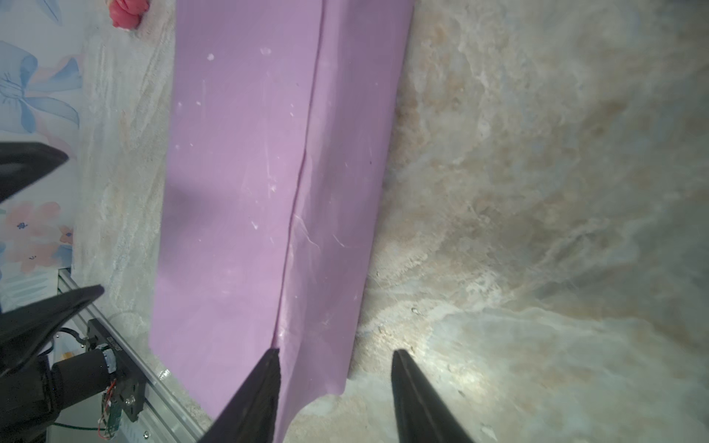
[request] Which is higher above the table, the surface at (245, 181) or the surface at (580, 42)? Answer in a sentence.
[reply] Of the surface at (245, 181) and the surface at (580, 42), the surface at (245, 181) is higher.
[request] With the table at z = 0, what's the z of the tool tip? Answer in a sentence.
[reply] The tool tip's height over the table is 0.092 m.
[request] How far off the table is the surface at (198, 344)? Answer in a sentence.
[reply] Relative to the table, the height of the surface at (198, 344) is 0.080 m.
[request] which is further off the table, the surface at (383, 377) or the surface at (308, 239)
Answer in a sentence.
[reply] Of the surface at (383, 377) and the surface at (308, 239), the surface at (308, 239) is higher.
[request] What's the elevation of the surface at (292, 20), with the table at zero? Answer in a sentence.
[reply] The surface at (292, 20) is 0.080 m above the table.
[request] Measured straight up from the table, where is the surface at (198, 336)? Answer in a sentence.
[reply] The surface at (198, 336) is 0.080 m above the table.
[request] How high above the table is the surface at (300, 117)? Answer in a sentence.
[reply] The surface at (300, 117) is 0.079 m above the table.
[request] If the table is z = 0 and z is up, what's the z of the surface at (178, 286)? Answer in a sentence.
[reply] Relative to the table, the height of the surface at (178, 286) is 0.079 m.
